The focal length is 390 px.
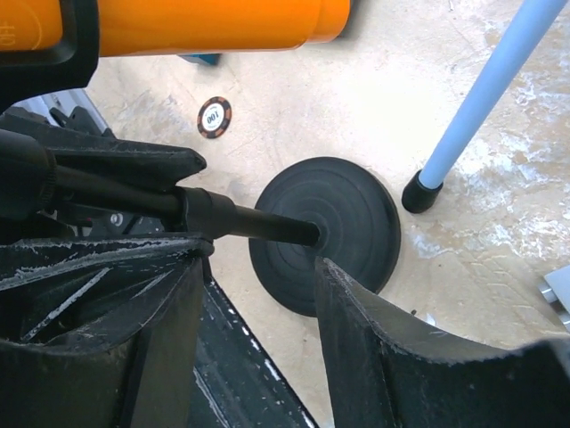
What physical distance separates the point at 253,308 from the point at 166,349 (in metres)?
0.226

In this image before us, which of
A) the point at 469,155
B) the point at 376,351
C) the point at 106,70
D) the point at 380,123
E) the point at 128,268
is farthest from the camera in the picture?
the point at 106,70

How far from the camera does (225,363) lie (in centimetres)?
31.1

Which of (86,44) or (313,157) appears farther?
(313,157)

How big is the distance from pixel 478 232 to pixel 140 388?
219 millimetres

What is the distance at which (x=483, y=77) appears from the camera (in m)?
0.173

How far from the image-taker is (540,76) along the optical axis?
0.231 meters

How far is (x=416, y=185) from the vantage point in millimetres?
233

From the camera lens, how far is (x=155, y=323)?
0.265ft

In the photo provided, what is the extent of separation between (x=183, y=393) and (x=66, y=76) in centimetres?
8.9

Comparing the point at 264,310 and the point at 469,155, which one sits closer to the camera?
the point at 469,155

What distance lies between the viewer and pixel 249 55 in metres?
0.348

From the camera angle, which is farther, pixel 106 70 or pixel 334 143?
pixel 106 70

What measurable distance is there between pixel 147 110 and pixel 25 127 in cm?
29.2

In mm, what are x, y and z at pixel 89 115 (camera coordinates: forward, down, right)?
(465, -122, -243)

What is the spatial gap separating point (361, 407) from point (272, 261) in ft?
0.666

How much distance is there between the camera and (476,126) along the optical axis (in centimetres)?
19.0

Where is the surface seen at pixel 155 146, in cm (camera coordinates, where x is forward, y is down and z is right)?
(15.2, -2.7, -5.2)

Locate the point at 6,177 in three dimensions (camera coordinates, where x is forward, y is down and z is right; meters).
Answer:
(0.107, -0.011, -0.081)

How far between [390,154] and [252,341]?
6.89 inches

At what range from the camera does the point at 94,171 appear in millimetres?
147

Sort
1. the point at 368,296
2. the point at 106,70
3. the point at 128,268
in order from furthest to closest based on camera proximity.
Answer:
the point at 106,70 → the point at 128,268 → the point at 368,296

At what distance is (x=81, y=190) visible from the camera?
5.54 inches
